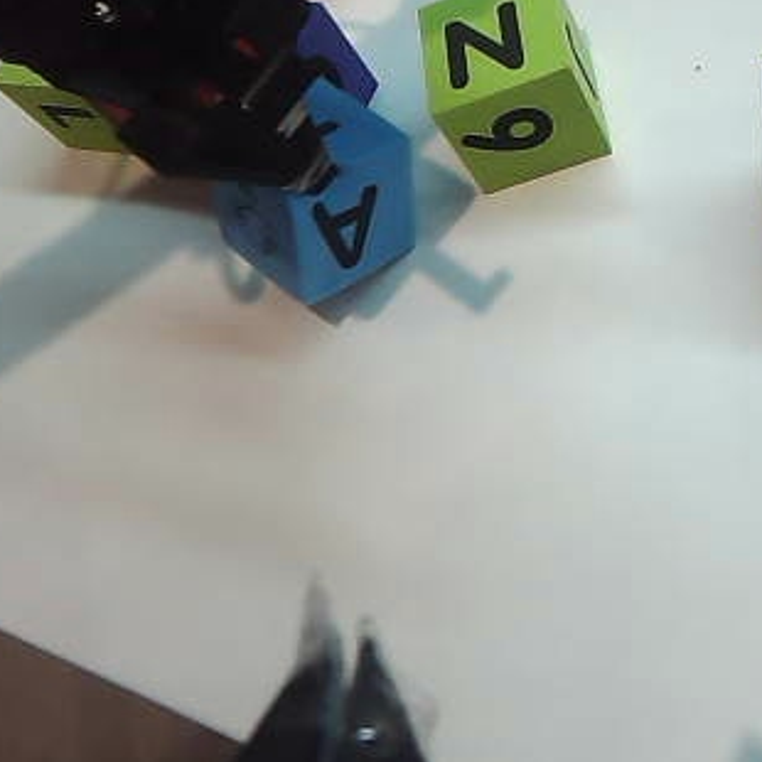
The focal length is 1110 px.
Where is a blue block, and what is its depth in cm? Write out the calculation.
Position in the image: (318, 244)
Opposite edges: (260, 271), (398, 130)
Apparent size = sqrt((398 - 260)^2 + (271 - 130)^2) = 197 px
Actual size ≈ 7.0 cm
Distance = focal length * actual size / apparent size = 1110 * 7.0 / 197 = 39.4 cm
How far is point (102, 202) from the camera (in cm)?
49.0
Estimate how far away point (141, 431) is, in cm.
41.6
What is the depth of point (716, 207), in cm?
36.8
